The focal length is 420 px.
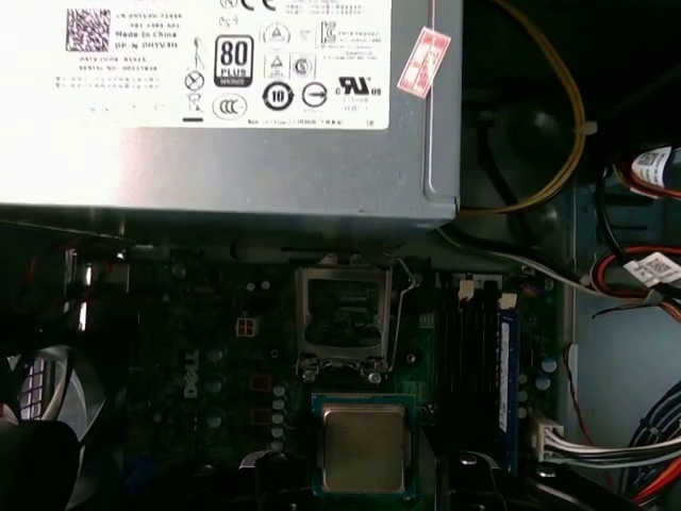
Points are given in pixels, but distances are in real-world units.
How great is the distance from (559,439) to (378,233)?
0.153m

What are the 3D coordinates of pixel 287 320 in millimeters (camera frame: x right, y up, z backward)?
(-28, -33, -233)

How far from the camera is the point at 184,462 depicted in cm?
23.2

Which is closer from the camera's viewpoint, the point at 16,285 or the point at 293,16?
the point at 293,16

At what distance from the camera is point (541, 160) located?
244mm

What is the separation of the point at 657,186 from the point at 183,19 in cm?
18.9

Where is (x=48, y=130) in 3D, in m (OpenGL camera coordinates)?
(-0.066, 0.030, -0.095)

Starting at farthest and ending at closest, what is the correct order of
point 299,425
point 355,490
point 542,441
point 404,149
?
point 299,425 → point 542,441 → point 355,490 → point 404,149

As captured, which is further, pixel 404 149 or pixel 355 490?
pixel 355 490

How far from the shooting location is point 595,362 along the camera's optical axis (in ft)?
0.786

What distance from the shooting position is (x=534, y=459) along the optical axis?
0.208 meters

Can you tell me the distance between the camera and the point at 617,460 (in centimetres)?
18.3

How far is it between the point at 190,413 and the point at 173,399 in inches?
0.48

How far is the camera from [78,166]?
0.095 metres

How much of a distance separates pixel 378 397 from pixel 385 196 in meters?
0.087

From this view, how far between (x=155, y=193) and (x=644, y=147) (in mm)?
201

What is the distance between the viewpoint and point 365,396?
5.93 inches

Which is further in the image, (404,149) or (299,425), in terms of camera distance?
(299,425)

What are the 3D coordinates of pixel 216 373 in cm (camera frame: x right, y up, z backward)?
(-6.8, -6.2, -23.3)

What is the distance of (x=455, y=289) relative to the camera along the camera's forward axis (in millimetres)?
227

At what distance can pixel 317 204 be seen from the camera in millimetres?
94

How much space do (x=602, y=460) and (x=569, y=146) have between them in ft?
0.549

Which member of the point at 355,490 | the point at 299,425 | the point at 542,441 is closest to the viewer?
the point at 355,490
